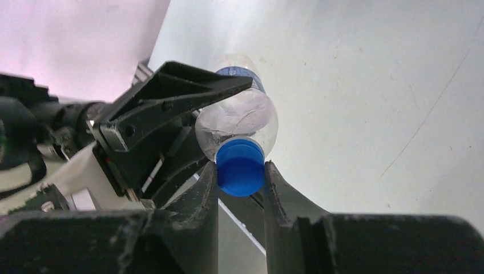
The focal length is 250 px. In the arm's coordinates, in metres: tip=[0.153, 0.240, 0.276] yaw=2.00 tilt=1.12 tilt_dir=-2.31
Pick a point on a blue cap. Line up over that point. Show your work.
Blue cap: pixel (239, 157)
Spot straight below the gripper: (361, 161)
Offset right in the picture ~ 0.008 m (as if seen from straight overhead; perspective puts the point's pixel left of the landing spot)
Offset up in the picture ~ 0.005 m
Picture right, in the arm's axes = (cos(yaw), sin(yaw)) = (cos(2.00), sin(2.00)) = (-0.416, 0.909)
Picture up, in the arm's axes = (-sin(yaw), cos(yaw)) = (-0.909, -0.416)
Move = offset right * picture right + offset up * picture up = 0.008 * (-0.416, 0.909) + 0.005 * (-0.909, -0.416) = (-0.008, 0.005) m
New position = tip + move = (0.153, 0.240) + (-0.008, 0.005) = (0.145, 0.245) m
Distance to move = sqrt((-0.008)**2 + 0.005**2) = 0.009 m
Lined up already (within 0.02 m)? 0.009 < 0.02, so yes
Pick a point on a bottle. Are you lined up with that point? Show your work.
Bottle: pixel (237, 123)
Spot straight below the gripper: (361, 161)
Offset right in the picture ~ -0.026 m
Offset up in the picture ~ 0.032 m
Picture right, in the arm's axes = (cos(yaw), sin(yaw)) = (cos(2.00), sin(2.00)) = (-0.416, 0.909)
Picture up, in the arm's axes = (-sin(yaw), cos(yaw)) = (-0.909, -0.416)
Move = offset right * picture right + offset up * picture up = -0.026 * (-0.416, 0.909) + 0.032 * (-0.909, -0.416) = (-0.018, -0.037) m
New position = tip + move = (0.153, 0.240) + (-0.018, -0.037) = (0.135, 0.203) m
Distance to move = sqrt((-0.018)**2 + (-0.037)**2) = 0.041 m
Lined up (within 0.02 m)? 0.041 >= 0.02, so no
